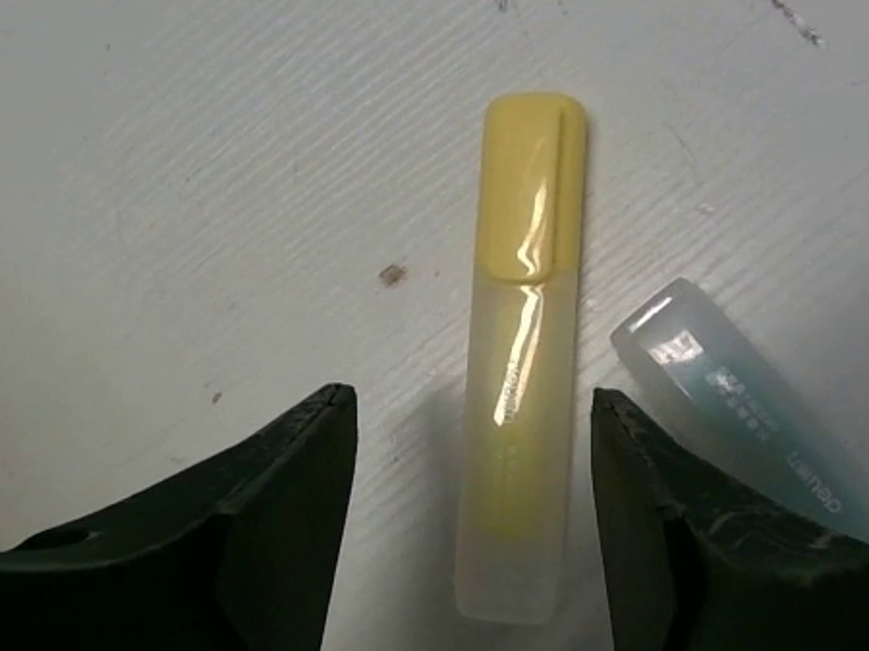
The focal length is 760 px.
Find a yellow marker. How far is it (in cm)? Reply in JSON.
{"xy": [532, 201], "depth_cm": 16.5}
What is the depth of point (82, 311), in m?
0.20
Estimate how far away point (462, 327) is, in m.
0.18
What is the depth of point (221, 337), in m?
0.19
